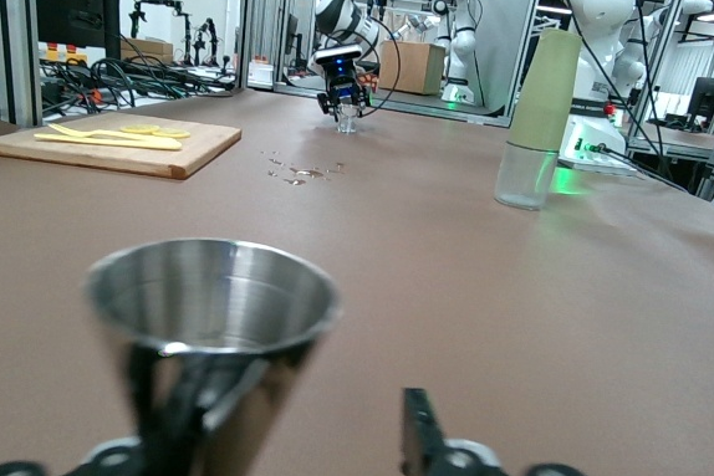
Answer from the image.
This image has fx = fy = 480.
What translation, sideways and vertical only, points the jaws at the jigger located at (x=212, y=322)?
Left: 0.018m, up: 0.044m.
